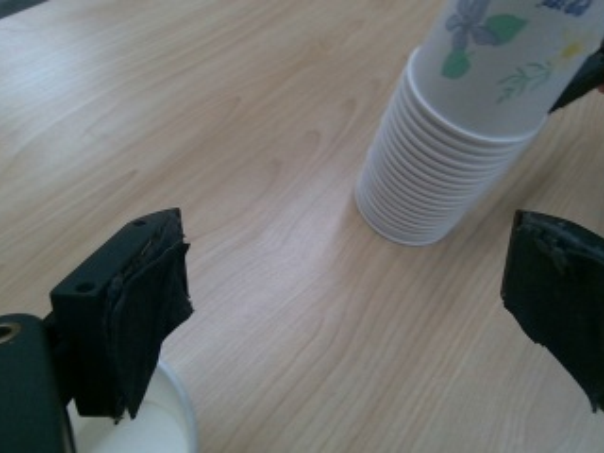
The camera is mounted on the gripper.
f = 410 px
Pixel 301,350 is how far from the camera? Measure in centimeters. 22.3 centimetres
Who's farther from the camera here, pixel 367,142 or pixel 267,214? pixel 367,142
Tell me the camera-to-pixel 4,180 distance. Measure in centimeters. 25.1 centimetres
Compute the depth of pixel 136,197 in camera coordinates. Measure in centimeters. 25.7 centimetres
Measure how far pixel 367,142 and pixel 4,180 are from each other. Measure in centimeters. 24.1 centimetres
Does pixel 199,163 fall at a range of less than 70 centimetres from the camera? yes
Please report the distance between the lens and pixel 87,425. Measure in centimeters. 18.8 centimetres
